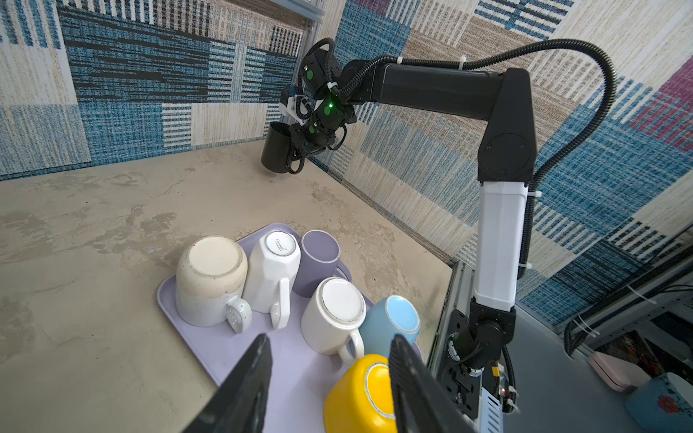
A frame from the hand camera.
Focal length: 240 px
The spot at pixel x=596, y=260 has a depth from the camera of 0.563 m.
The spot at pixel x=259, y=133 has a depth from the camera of 0.845 m.
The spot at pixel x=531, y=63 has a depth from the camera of 0.517 m.
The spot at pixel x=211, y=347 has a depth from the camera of 0.332 m.
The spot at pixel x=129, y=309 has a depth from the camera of 0.331 m.
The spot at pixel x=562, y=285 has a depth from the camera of 0.615 m.
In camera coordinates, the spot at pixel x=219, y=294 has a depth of 0.315 m.
